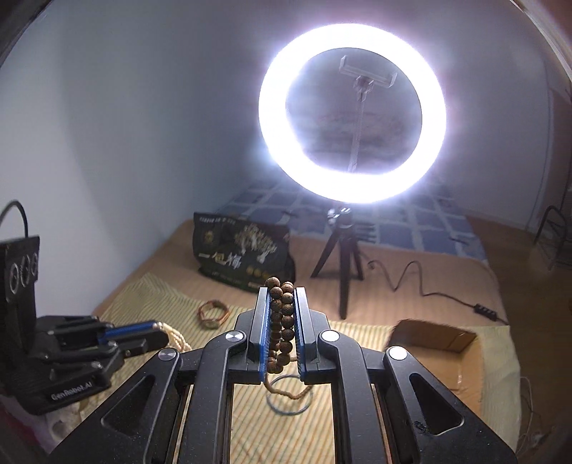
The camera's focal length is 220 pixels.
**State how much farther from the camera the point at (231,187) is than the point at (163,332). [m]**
0.783 metres

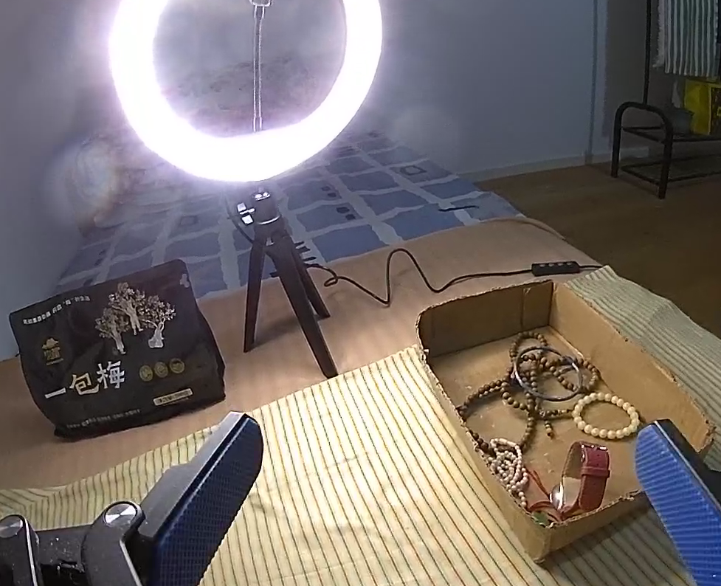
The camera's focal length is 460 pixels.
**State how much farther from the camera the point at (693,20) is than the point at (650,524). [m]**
1.045 metres

